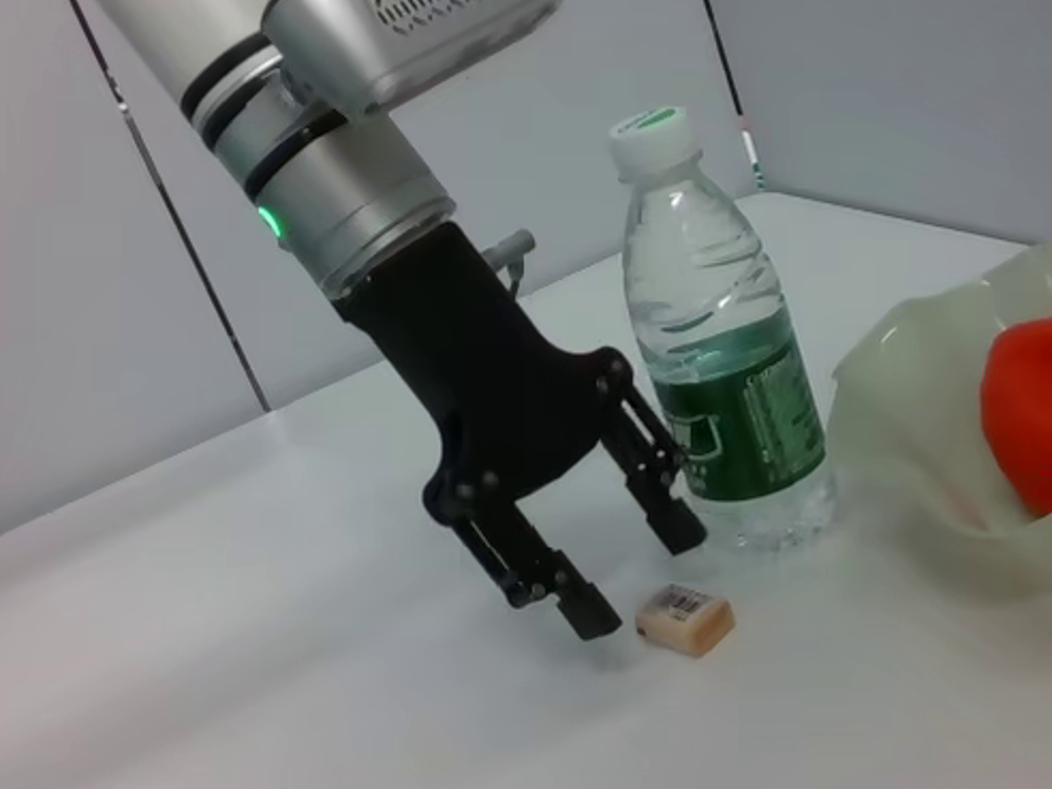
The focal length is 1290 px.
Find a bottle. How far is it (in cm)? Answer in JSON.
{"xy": [702, 287], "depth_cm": 47.6}
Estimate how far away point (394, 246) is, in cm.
41.6
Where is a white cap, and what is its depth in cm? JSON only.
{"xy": [655, 142], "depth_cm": 46.2}
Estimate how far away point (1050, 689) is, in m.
0.398
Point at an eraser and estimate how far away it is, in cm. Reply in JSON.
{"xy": [683, 619], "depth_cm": 47.2}
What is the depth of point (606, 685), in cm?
47.2
